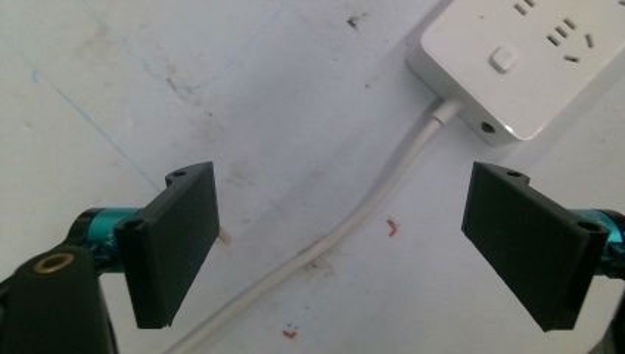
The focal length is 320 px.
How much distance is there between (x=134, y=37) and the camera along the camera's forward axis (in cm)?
21.3

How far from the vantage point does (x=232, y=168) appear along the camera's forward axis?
8.30 inches

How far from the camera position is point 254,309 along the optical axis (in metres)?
0.210

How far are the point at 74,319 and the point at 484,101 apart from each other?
0.642ft

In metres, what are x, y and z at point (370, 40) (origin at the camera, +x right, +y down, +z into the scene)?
(0.038, -0.089, 0.209)

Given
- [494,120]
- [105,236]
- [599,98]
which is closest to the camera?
[105,236]

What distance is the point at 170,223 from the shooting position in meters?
0.077

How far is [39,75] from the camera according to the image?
0.707 ft

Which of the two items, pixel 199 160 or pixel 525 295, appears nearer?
pixel 525 295

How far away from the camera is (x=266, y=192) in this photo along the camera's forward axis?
210 mm

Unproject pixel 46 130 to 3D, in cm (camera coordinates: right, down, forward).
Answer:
(-18.0, -3.2, 21.5)

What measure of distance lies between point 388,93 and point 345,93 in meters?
0.028

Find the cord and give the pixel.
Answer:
(360, 216)

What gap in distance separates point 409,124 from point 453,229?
0.241 ft

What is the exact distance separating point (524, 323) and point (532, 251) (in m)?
0.168

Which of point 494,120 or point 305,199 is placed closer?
point 494,120

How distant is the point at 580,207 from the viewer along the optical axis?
203 millimetres

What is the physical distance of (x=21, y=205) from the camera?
0.215m
